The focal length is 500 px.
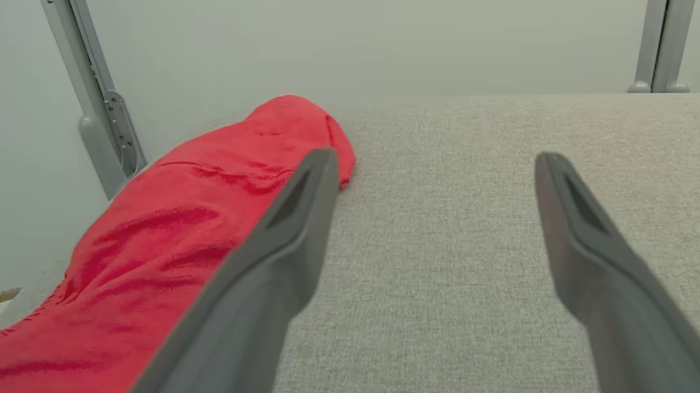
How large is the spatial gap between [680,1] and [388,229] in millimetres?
718

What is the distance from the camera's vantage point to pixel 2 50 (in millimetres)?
698

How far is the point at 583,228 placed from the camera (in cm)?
8.0

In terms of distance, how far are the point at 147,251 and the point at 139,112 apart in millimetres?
792

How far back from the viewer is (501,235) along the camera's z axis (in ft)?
1.009

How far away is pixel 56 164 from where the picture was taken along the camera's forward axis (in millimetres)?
800

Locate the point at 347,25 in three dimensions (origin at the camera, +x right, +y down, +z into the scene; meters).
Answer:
(-0.005, -0.293, 0.828)

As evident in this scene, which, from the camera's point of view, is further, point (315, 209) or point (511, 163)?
point (511, 163)

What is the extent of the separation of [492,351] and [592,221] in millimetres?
181

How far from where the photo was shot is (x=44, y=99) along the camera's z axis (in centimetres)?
77.3

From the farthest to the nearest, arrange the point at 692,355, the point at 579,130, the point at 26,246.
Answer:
1. the point at 26,246
2. the point at 579,130
3. the point at 692,355

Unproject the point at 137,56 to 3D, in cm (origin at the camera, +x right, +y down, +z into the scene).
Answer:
(-38.2, -25.6, 92.6)

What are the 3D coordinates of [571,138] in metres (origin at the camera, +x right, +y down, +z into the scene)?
(0.186, -0.048, 0.394)

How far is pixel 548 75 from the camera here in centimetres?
81.6

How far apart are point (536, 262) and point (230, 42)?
0.745 metres

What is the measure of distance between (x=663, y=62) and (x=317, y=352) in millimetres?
811

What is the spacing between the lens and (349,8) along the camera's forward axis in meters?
0.811

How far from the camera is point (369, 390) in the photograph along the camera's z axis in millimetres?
243

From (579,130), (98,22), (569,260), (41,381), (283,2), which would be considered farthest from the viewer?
(98,22)

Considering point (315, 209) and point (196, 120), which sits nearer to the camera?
point (315, 209)

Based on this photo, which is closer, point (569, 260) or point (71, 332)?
point (569, 260)

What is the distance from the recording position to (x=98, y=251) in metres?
0.291

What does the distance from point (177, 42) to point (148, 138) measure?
0.724ft
